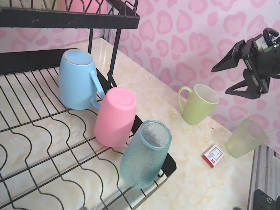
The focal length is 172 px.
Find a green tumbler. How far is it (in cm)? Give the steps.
Pixel: (244, 138)
Edge pixels: (233, 156), (259, 125)
Size in the image = √((259 − 233)² + (156 − 125)²) = 40 px
Real size ≈ 11.5 cm
Distance from the camera = focal length × real size / size in the image = 172 × 11.5 / 40 = 49.5 cm
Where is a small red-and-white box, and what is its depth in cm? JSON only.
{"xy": [212, 155], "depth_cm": 48.9}
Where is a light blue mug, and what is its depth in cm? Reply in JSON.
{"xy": [76, 82], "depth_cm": 35.5}
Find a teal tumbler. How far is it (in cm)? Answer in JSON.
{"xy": [145, 154], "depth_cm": 27.9}
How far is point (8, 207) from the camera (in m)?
0.26
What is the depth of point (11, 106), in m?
0.36
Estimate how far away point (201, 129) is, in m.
0.56
